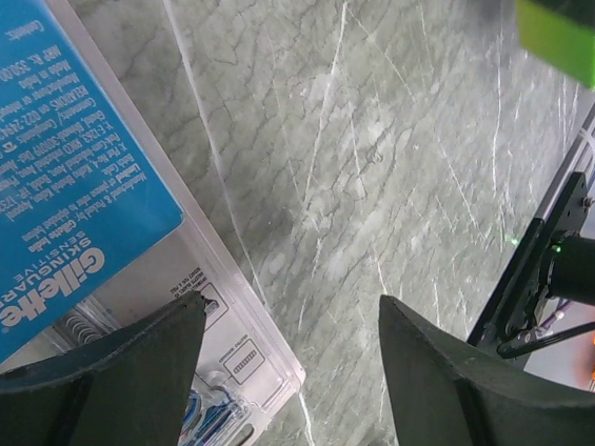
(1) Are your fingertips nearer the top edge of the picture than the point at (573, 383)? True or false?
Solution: True.
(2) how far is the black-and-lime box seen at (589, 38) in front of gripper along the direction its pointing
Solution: It's 4.8 inches.
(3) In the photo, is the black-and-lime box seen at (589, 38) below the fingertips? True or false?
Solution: False.
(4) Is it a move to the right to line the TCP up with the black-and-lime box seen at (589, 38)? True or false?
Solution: True
